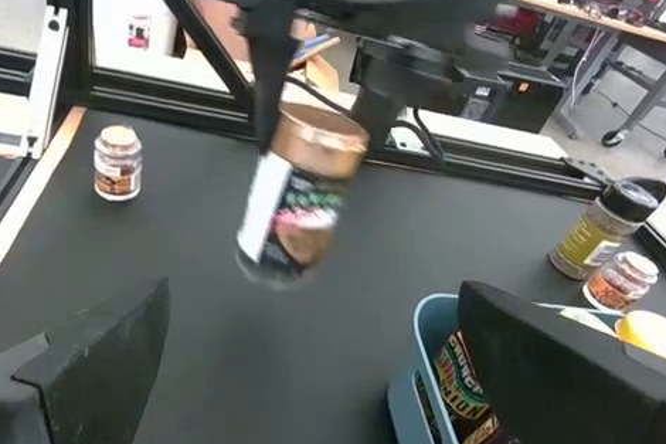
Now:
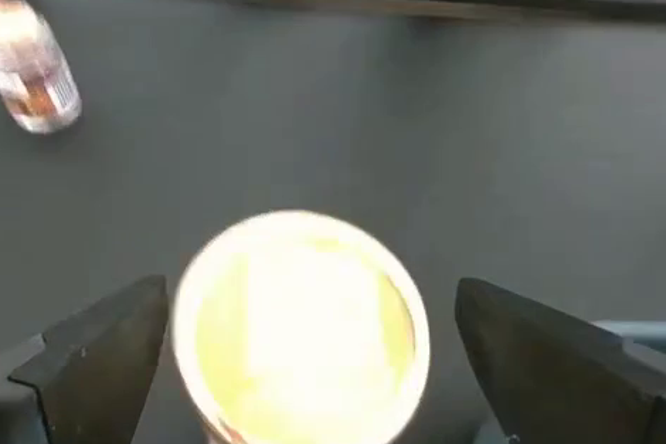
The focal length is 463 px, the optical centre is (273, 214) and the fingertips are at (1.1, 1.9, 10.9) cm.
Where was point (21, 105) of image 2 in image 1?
[111, 183]
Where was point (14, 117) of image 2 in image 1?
[97, 190]
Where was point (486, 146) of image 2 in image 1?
[392, 233]
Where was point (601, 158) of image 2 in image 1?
[459, 246]
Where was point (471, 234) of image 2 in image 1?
[384, 276]
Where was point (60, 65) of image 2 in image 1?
[139, 163]
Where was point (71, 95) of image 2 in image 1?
[138, 181]
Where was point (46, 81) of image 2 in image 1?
[132, 173]
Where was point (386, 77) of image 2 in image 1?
[330, 191]
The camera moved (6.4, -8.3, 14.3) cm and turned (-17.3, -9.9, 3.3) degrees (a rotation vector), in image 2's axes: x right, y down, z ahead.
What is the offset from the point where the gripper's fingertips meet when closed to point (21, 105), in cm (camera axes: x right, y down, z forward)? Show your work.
In image 1: (111, 183)
Lens distortion: small
With the camera's turn undone = (111, 183) rotated by (17.3, 9.9, -3.3) degrees = (184, 47)
Shift in x = 184 − 21 = 163 px
Pixels from centre = 184 − 273 = -89 px
Depth = (focal length × move right − pixels from centre × move ahead) ÷ shift = (463 × 6.4 − (-89) × 14.3) ÷ 163 = (2963.2 − (-1272.7)) ÷ 163 = 4235.9 ÷ 163 = 26.0 cm
Right of the camera ≈ -14.3 cm
Down from the camera ≈ -6.2 cm
Offset = (right, down, depth) − fingertips = (-14.3, -6.2, 26.0) − (1.1, 1.9, 10.9) = (-15.4, -8.1, 15.1) cm
If I closed now, would that point be between the fingertips? no
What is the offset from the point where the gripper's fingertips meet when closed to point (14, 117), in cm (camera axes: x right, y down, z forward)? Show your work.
In image 1: (97, 190)
Lens distortion: small
With the camera's turn undone = (97, 190) rotated by (17.3, 9.9, -3.3) degrees = (172, 56)
Shift in x = 172 − 14 = 158 px
Pixels from centre = 172 − 273 = -101 px
Depth = (focal length × move right − pixels from centre × move ahead) ÷ shift = (463 × 6.4 − (-101) × 14.3) ÷ 158 = (2963.2 − (-1444.3)) ÷ 158 = 4407.5 ÷ 158 = 27.9 cm
Right of the camera ≈ -15.8 cm
Down from the camera ≈ -5.9 cm
Offset = (right, down, depth) − fingertips = (-15.8, -5.9, 27.9) − (1.1, 1.9, 10.9) = (-16.9, -7.8, 17.0) cm
If I closed now, would that point be between the fingertips? no
